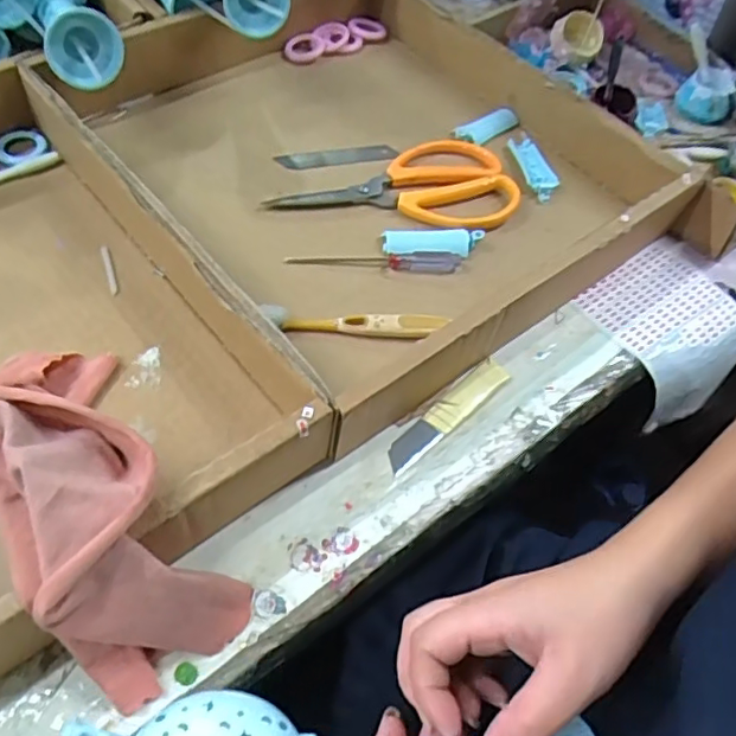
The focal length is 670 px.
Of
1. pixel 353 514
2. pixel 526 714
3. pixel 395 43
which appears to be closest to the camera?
pixel 526 714

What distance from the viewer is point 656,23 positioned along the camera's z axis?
2.154ft

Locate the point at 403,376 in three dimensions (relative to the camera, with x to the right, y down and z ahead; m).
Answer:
(0.019, 0.005, 0.364)

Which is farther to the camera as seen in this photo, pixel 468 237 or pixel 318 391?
pixel 468 237

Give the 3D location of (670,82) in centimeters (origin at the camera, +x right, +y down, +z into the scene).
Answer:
(29.6, -27.9, 66.9)

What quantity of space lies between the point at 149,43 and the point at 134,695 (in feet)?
1.564

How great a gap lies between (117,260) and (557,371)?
0.307 m

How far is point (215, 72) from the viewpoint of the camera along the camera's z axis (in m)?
0.594

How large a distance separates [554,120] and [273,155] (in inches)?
9.28

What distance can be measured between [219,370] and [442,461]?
148 millimetres

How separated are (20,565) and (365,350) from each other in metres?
0.236

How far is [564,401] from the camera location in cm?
43.4

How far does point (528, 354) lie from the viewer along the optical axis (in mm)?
454

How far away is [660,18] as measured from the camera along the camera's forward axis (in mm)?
653

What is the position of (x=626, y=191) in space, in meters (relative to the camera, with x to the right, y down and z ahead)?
(0.212, -0.145, 0.559)

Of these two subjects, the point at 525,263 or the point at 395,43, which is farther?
the point at 395,43

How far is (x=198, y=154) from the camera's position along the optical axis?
51.6cm

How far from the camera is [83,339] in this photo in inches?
16.35

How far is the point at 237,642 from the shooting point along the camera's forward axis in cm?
32.8

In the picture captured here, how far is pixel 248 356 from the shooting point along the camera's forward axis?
16.09 inches

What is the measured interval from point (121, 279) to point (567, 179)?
1.178 feet

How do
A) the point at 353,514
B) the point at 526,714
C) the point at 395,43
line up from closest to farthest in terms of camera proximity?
the point at 526,714, the point at 353,514, the point at 395,43

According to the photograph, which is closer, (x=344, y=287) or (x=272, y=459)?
(x=272, y=459)
